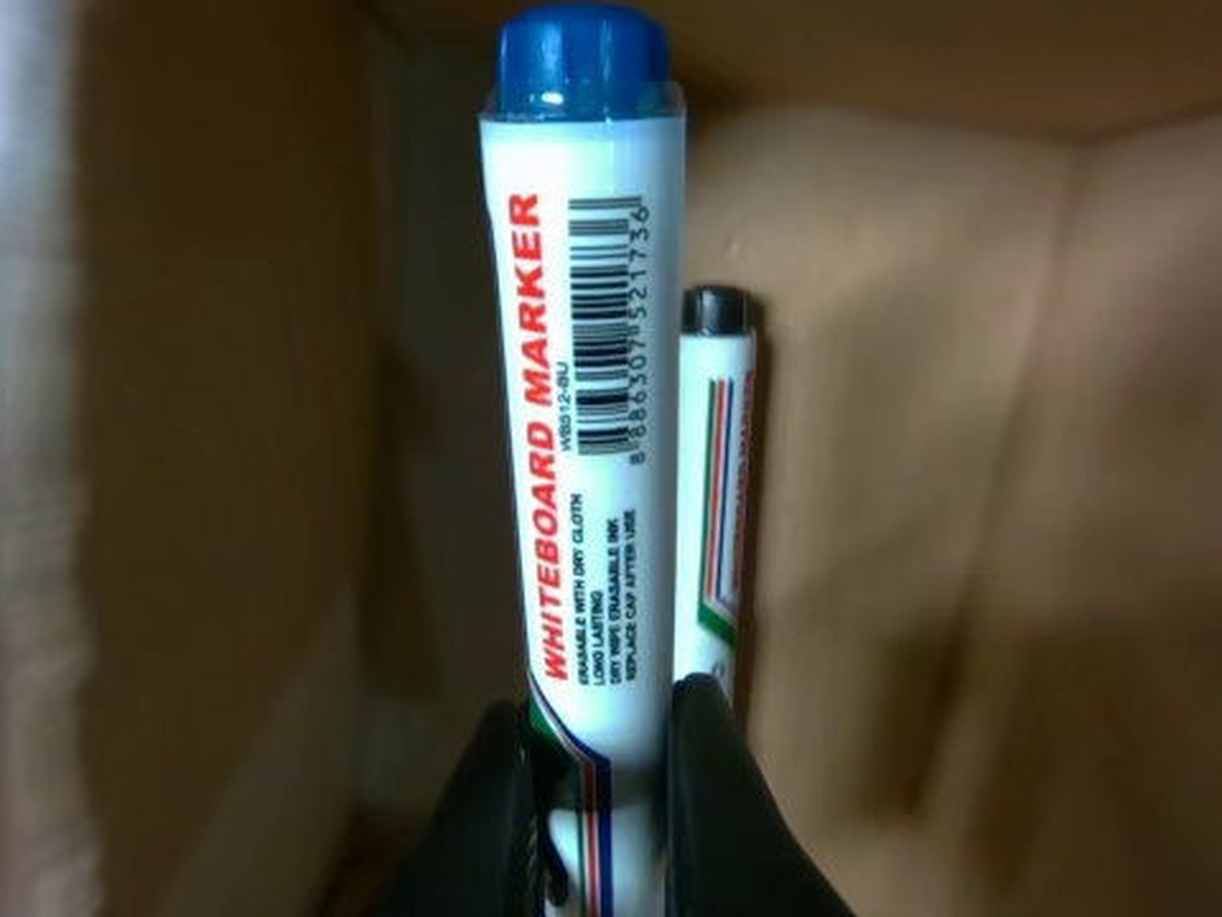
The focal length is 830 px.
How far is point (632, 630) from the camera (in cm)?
7.2
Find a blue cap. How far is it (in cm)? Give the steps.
Location: (584, 72)
Endpoints: (497, 62), (668, 62)
Size in the image = 668 - 497 = 171 px
Actual size ≈ 1.3 cm
Depth = focal length · actual size / size in the image = 830 · 1.3 / 171 = 6.3 cm
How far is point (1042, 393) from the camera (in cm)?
16.3
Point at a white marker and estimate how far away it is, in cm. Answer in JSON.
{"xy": [721, 340], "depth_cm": 16.2}
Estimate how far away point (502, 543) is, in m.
0.184
